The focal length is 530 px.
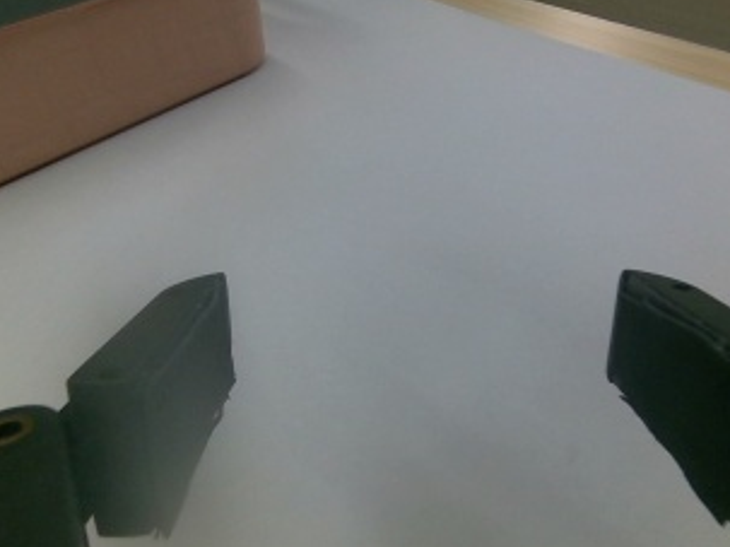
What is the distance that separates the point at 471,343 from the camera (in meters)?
0.196

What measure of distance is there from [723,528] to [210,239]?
0.219 m

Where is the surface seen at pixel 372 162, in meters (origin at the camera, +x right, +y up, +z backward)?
(0.004, 0.059, -0.278)

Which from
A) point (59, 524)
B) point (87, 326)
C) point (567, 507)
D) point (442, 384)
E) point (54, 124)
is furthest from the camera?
point (54, 124)

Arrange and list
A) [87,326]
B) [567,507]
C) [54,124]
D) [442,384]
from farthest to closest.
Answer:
1. [54,124]
2. [87,326]
3. [442,384]
4. [567,507]

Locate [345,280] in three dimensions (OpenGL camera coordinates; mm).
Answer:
(-8, -3, -221)

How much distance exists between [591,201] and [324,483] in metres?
0.176

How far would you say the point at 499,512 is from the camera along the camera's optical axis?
0.155 meters

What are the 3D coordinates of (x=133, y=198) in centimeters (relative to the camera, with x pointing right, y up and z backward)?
(-11.8, 3.8, -27.0)

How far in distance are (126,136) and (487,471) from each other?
0.896ft

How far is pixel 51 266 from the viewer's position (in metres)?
0.240

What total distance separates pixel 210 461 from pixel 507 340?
11.2 cm

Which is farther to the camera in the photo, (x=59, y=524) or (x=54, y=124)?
(x=54, y=124)

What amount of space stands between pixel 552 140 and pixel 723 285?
115mm

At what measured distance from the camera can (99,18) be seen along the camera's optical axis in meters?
0.268

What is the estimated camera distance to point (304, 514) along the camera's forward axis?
158mm

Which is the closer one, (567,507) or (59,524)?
(59,524)

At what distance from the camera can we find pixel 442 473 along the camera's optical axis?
164 mm

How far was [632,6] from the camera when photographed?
51.09 inches

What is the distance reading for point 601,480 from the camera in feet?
0.521

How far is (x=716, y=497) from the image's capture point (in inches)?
2.89

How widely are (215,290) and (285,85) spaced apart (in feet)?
0.925
